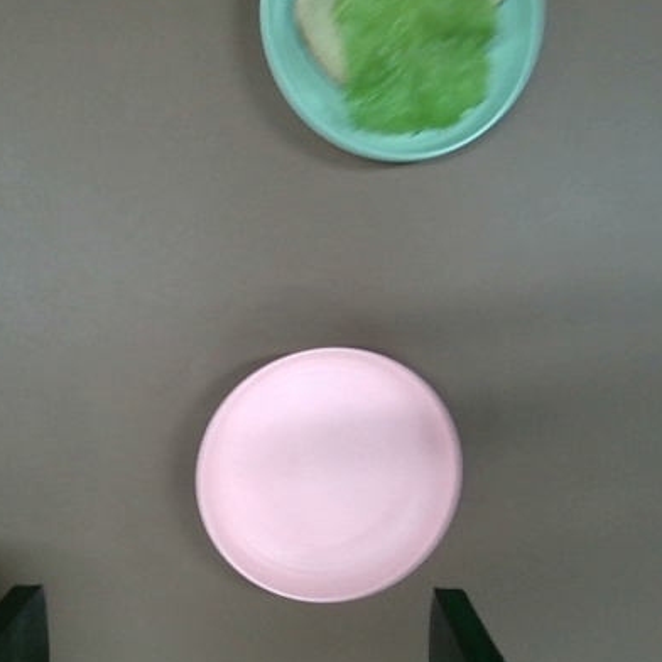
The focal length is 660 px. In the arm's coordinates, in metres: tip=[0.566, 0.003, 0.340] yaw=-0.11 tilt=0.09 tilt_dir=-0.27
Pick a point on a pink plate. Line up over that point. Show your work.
Pink plate: at (328, 482)
Spot straight below the gripper: (228, 420)
Offset right in the picture ≈ 0.076 m
Offset up in the picture ≈ -0.054 m
Picture right, in the arm's axes = (cos(yaw), sin(yaw)) = (cos(-0.11), sin(-0.11)) = (0.994, -0.110)
Picture up, in the arm's axes = (-sin(yaw), cos(yaw)) = (0.110, 0.994)
Move = offset right × picture right + offset up × picture up = 0.076 × (0.994, -0.110) + (-0.054) × (0.110, 0.994) = (0.070, -0.062) m
Target = tip + move = (0.566, 0.003) + (0.070, -0.062) = (0.636, -0.059) m
Distance to move = √(0.070² + (-0.062)²) = 0.094 m
Lined up before moving (within 0.02 m)? 0.094 ≥ 0.02, so no
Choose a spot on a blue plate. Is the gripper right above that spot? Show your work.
Blue plate: at (316, 98)
Spot straight below the gripper: (228, 420)
Offset right in the picture ≈ 0.069 m
Offset up in the picture ≈ 0.231 m
Picture right, in the arm's axes = (cos(yaw), sin(yaw)) = (cos(-0.11), sin(-0.11)) = (0.994, -0.110)
Picture up, in the arm's axes = (-sin(yaw), cos(yaw)) = (0.110, 0.994)
Move = offset right × picture right + offset up × picture up = 0.069 × (0.994, -0.110) + 0.231 × (0.110, 0.994) = (0.094, 0.222) m
Target = tip + move = (0.566, 0.003) + (0.094, 0.222) = (0.660, 0.225) m
Distance to move = √(0.094² + 0.222²) = 0.241 m
Lined up (within 0.02 m)? 0.241 ≥ 0.02, so no
